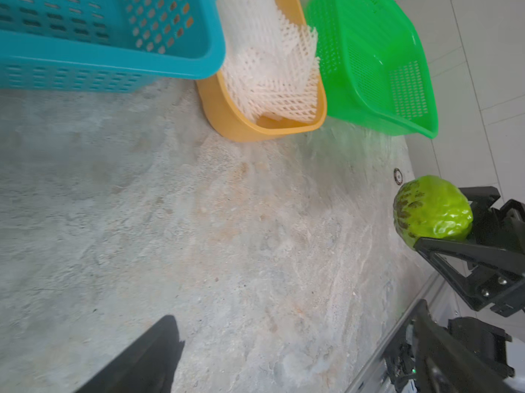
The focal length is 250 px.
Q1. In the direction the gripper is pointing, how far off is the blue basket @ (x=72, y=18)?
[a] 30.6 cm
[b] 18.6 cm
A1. [b] 18.6 cm

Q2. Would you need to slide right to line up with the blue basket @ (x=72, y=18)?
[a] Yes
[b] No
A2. [b] No

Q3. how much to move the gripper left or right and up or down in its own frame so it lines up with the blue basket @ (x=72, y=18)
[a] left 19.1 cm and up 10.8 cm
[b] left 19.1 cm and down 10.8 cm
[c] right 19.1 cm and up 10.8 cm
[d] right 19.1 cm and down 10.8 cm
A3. [a] left 19.1 cm and up 10.8 cm

